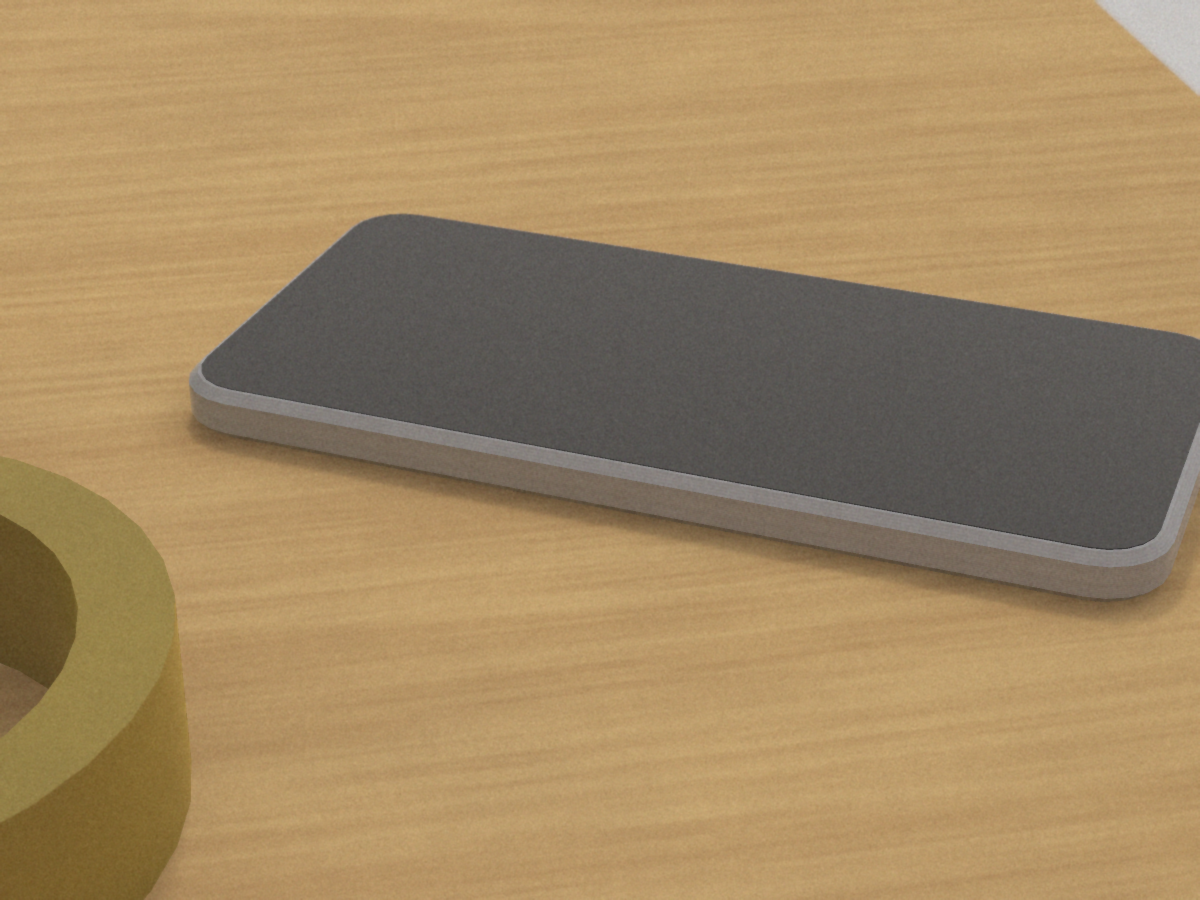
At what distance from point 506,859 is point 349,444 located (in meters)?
0.097

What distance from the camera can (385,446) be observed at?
371 millimetres

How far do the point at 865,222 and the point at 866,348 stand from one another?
6.7cm

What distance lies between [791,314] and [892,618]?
0.077m

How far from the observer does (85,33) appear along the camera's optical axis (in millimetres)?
540

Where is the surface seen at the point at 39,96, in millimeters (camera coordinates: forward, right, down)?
(508, -113, -71)

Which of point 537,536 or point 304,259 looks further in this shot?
point 304,259

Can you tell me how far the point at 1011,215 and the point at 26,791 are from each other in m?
0.245

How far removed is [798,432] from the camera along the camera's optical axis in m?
0.367

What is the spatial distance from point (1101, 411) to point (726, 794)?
10.2 centimetres

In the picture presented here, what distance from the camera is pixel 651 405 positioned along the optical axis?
0.374m

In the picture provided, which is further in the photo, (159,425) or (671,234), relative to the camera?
(671,234)

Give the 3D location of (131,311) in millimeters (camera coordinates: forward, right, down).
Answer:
(421, -79, -23)

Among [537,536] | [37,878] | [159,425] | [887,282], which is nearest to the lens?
[37,878]

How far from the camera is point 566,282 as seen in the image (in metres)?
0.412

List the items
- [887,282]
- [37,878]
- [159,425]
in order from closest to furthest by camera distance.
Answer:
1. [37,878]
2. [159,425]
3. [887,282]

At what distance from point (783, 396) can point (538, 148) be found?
12.4cm

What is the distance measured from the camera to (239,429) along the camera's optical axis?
38.0cm

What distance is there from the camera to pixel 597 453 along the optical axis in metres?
0.362

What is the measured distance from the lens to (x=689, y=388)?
1.244ft

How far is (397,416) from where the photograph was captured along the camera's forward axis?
14.63 inches

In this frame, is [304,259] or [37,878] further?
[304,259]

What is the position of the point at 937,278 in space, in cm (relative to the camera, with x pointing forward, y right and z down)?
(43.2, 5.8, -2.9)
